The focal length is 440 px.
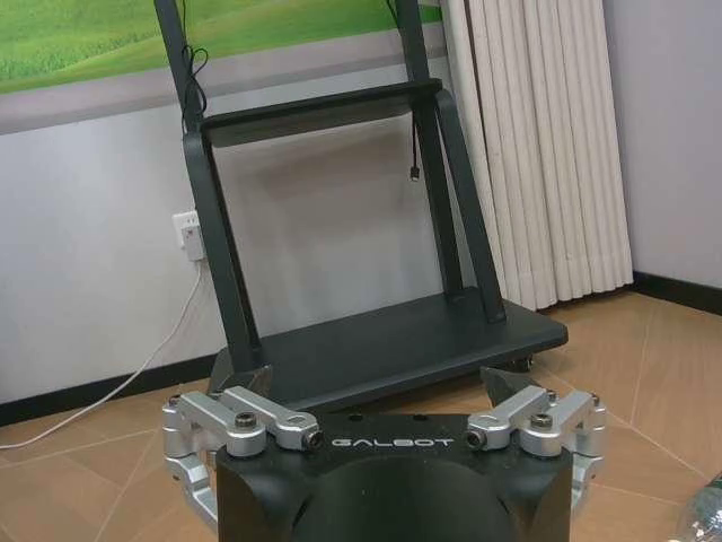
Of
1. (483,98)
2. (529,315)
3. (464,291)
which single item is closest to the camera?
(529,315)

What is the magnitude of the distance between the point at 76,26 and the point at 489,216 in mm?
1059

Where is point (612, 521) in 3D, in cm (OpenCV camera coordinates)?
(29.8, 28.6, 50.8)

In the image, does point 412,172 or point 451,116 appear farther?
point 412,172

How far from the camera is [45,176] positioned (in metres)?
1.050

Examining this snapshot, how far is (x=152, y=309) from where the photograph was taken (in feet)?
3.746

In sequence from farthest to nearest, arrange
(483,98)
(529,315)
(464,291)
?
1. (464,291)
2. (483,98)
3. (529,315)

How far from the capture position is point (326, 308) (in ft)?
3.975

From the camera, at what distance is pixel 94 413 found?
1.091 meters

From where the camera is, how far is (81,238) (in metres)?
1.087

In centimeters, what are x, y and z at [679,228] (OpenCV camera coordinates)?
(75.3, -10.5, 101.7)

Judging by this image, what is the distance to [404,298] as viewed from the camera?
124.3 cm

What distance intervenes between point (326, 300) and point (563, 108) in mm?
762

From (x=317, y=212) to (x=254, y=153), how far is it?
218 millimetres

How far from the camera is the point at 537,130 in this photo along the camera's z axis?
3.501ft

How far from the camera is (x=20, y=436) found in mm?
1047

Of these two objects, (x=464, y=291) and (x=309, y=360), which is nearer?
(x=309, y=360)

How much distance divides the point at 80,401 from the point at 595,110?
4.890 feet

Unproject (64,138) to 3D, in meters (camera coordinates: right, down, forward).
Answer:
(-0.689, -0.322, 1.042)

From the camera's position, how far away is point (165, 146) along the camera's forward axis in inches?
42.49

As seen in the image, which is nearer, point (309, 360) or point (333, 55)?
point (309, 360)

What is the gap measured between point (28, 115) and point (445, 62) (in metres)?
1.017

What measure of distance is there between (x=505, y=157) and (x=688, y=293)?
528 millimetres
